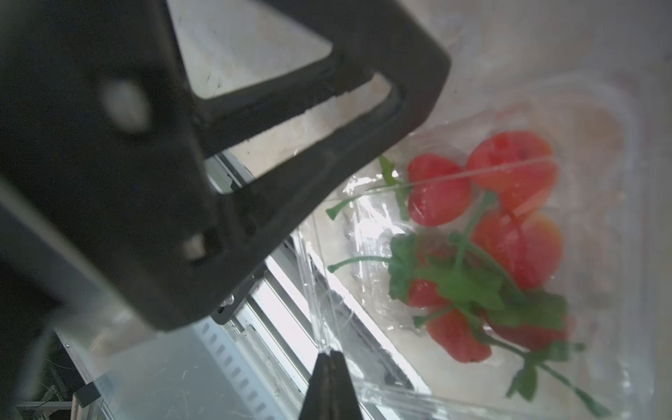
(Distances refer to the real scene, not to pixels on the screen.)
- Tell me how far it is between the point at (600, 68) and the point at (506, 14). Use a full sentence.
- Between the point at (600, 68) and the point at (506, 14), the distance is 3.2 cm.
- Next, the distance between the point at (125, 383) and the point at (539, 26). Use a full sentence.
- The distance of the point at (125, 383) from the point at (539, 26) is about 50.6 cm.
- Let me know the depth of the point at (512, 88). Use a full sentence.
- Along the camera's viewing axis, the point at (512, 88) is 8.0 cm out.
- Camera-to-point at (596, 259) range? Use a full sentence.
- The picture puts the point at (596, 259) at a depth of 8.0 cm.
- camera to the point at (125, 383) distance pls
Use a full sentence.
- The depth at the point at (125, 383) is 32.3 cm.
